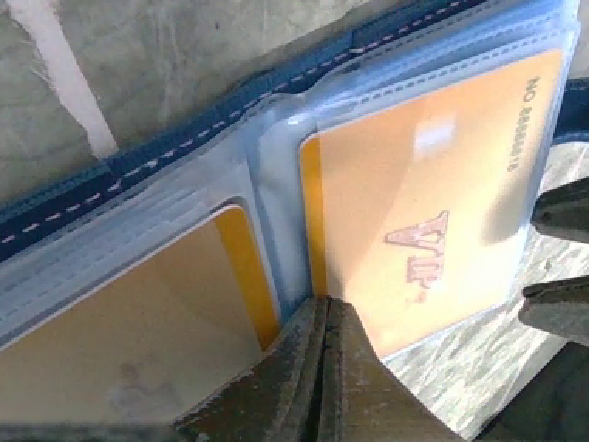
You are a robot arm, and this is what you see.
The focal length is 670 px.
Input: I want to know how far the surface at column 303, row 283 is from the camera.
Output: ~0.136 m
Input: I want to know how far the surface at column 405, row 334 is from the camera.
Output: ~0.172 m
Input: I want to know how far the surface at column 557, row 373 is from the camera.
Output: ~0.308 m
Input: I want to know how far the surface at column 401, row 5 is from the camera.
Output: ~0.115 m
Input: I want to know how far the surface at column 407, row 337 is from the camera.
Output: ~0.174 m
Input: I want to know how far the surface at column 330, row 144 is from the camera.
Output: ~0.112 m
